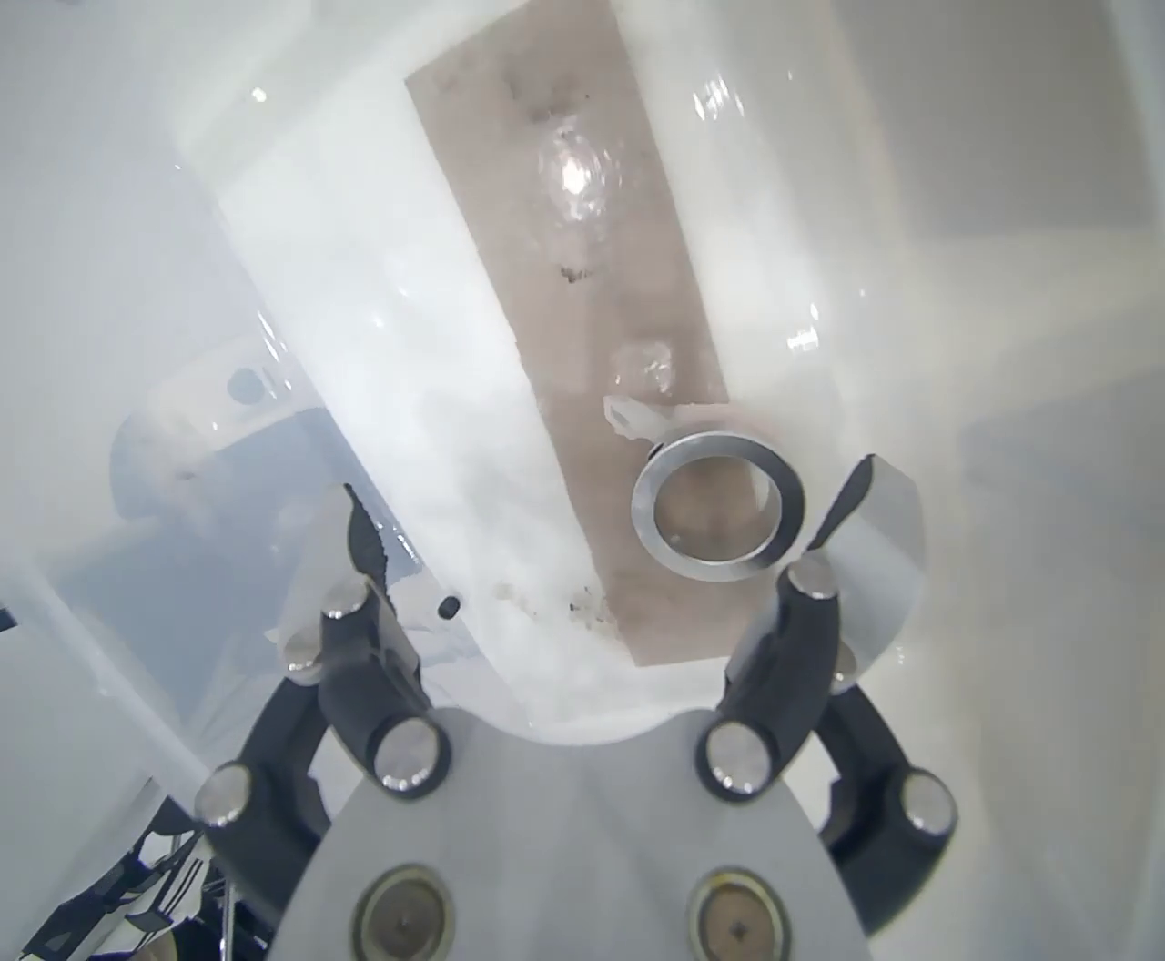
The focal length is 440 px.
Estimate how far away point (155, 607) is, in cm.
23.6
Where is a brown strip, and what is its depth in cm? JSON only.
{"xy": [531, 115], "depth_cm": 11.3}
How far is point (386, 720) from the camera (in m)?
0.064
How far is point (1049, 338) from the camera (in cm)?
10.9
